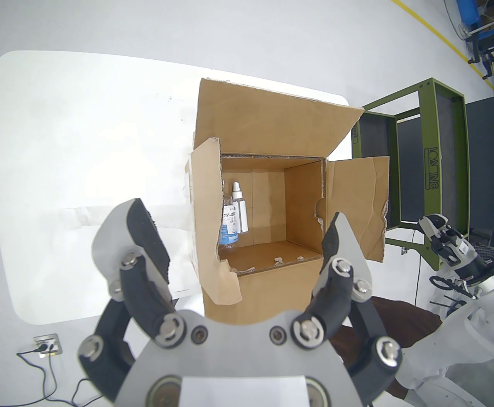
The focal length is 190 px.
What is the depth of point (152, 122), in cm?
43.0
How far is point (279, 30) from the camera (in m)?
1.212
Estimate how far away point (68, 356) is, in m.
0.850
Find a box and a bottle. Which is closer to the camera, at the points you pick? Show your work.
Box: pixel (270, 142), depth: about 33.8 cm
Bottle: pixel (237, 197), depth: about 48.7 cm
Compare the depths: 33.8 < 48.7
Closer: box
